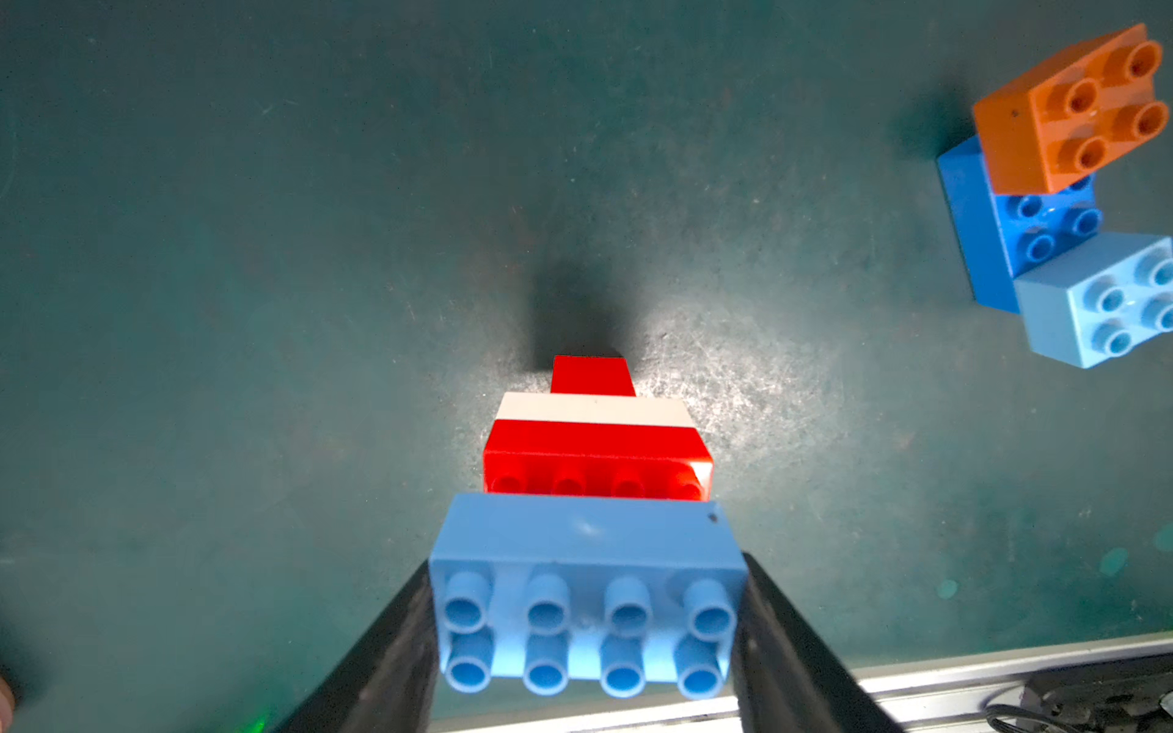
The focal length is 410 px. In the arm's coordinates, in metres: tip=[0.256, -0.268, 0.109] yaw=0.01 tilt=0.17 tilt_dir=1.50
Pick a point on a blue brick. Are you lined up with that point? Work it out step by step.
Blue brick: pixel (583, 539)
Going straight down, the gripper lands at: (582, 589)
Offset right in the picture: about -0.001 m
Offset up in the picture: about 0.023 m
Picture right, in the arm's axes = (cos(yaw), sin(yaw)) = (cos(0.01), sin(0.01)) = (1.000, 0.010)
Picture up, in the arm's axes = (-sin(yaw), cos(yaw)) = (-0.010, 1.000)
Move = offset right * picture right + offset up * picture up = -0.001 * (1.000, 0.010) + 0.023 * (-0.010, 1.000) = (-0.001, 0.023) m
Goal = tip + move = (0.256, -0.268) + (-0.001, 0.023) = (0.255, -0.245) m
Distance to move = sqrt((-0.001)^2 + 0.023^2) = 0.023 m
Lined up (within 0.02 m)? 0.023 >= 0.02, so no
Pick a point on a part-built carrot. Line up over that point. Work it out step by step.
Part-built carrot: pixel (595, 445)
Going straight down, the gripper lands at: (582, 589)
Offset right in the picture: about 0.003 m
Offset up in the picture: about 0.027 m
Picture right, in the arm's axes = (cos(yaw), sin(yaw)) = (cos(0.01), sin(0.01)) = (1.000, 0.010)
Picture up, in the arm's axes = (-sin(yaw), cos(yaw)) = (-0.010, 1.000)
Move = offset right * picture right + offset up * picture up = 0.003 * (1.000, 0.010) + 0.027 * (-0.010, 1.000) = (0.003, 0.027) m
Goal = tip + move = (0.256, -0.268) + (0.003, 0.027) = (0.259, -0.241) m
Distance to move = sqrt(0.003^2 + 0.027^2) = 0.027 m
Lined up to begin with (within 0.02 m)? 0.027 >= 0.02, so no
